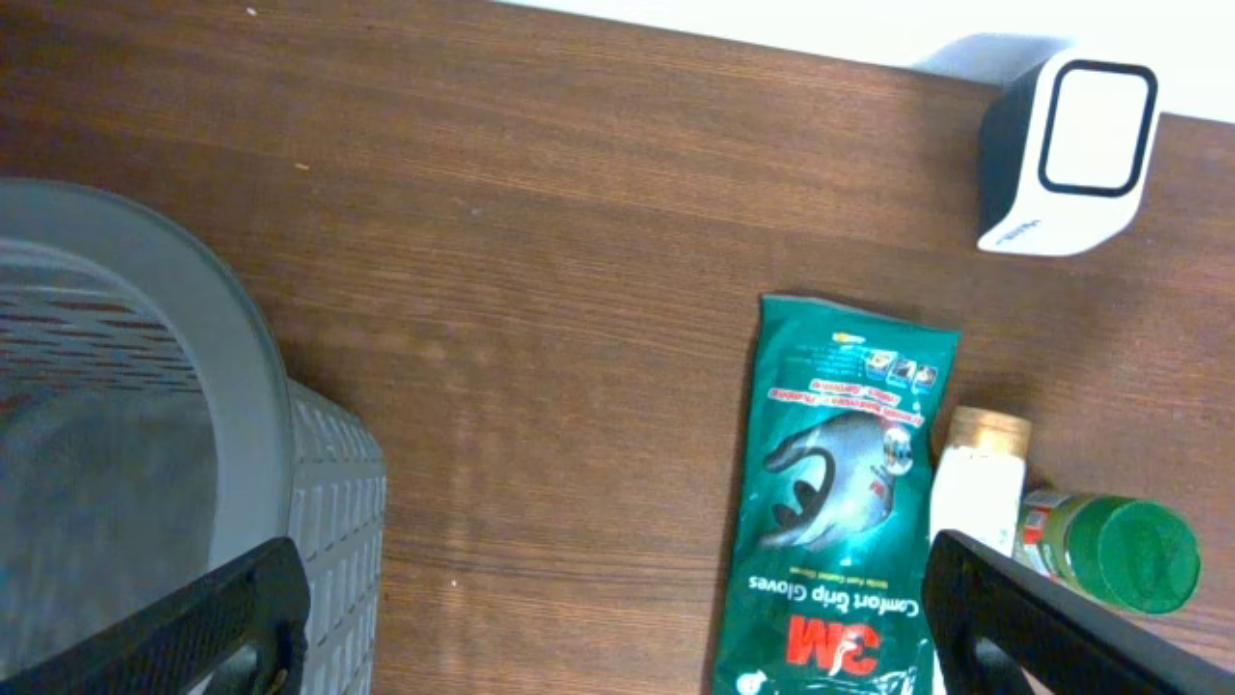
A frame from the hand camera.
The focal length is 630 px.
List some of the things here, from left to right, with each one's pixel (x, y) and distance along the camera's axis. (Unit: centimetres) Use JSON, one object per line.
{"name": "gray plastic basket", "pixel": [155, 431], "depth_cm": 39.8}
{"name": "white bottle", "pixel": [981, 472], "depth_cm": 41.4}
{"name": "green cylindrical can", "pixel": [1124, 553], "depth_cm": 36.6}

